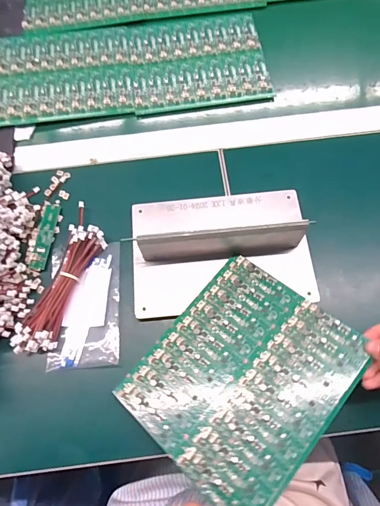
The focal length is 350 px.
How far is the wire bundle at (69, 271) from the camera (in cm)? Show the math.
Edges: (83, 204), (10, 346)
Actual size ≈ 18.2 cm
Apparent size = sqrt((83 - 10)^2 + (346 - 204)^2) = 160 px
Depth = focal length * actual size / apparent size = 350 * 18.2 / 160 = 39.8 cm
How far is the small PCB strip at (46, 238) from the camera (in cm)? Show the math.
Edges: (55, 203), (35, 271)
Actual size ≈ 8.7 cm
Apparent size = sqrt((55 - 35)^2 + (271 - 203)^2) = 71 px
Depth = focal length * actual size / apparent size = 350 * 8.7 / 71 = 42.9 cm
